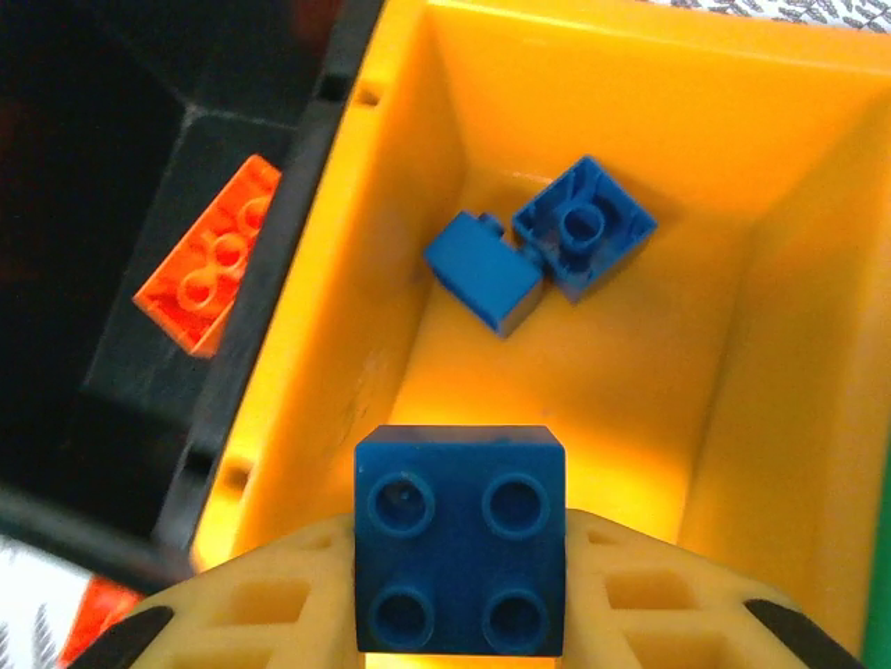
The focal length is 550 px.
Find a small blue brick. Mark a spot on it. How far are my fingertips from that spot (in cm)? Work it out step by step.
Where the fingertips would meet: at (456, 541), depth ≈ 9.3 cm
Small blue brick: at (460, 505), depth ≈ 7.6 cm
Ahead = object depth − fingertip depth = 7.6 − 9.3 = -1.7 cm
Right of the fingertips ≈ 0.0 cm
Down from the fingertips ≈ -1.2 cm
Distance = √(ahead² + right² + down²) = √((-1.7)² + 0.0² + (-1.2)²) = 2.1 cm
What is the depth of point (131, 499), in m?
0.194
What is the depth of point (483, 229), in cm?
15.8
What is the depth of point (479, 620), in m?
0.075
